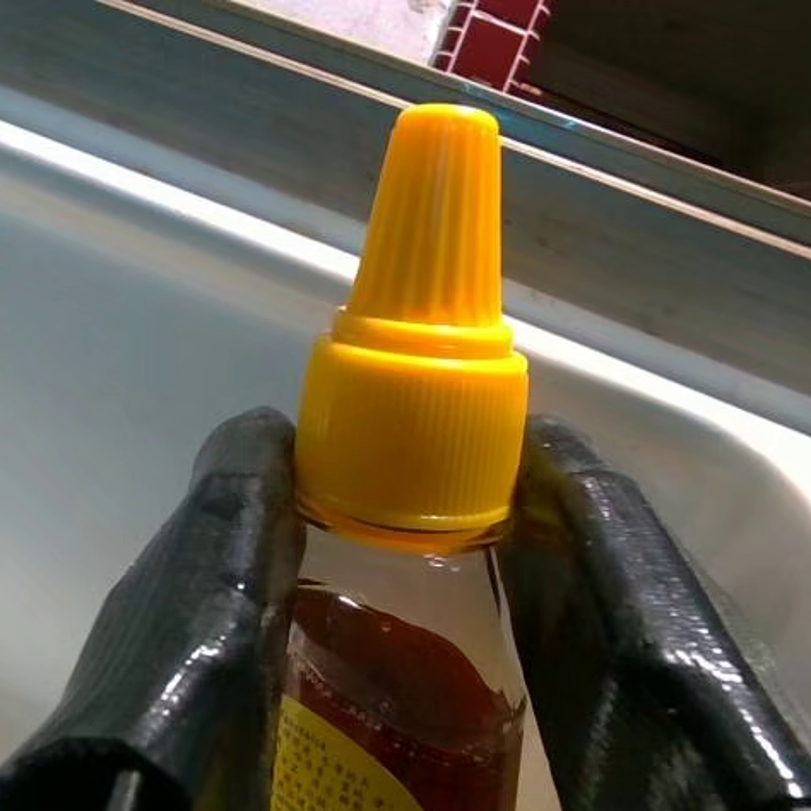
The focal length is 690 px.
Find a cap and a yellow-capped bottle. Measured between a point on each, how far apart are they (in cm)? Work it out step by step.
Cap: pixel (416, 380), depth ≈ 7.2 cm
Yellow-capped bottle: pixel (404, 692), depth ≈ 8.7 cm
Difference across the image ≈ 3.9 cm
Depth difference = 8.7 − 7.2 = 1.5 cm
Total distance = √(difference across the image² + depth difference²) = √(3.9² + 1.5²) = 4.2 cm
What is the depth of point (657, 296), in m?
0.144
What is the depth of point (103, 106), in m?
0.165
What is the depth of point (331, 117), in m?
0.153
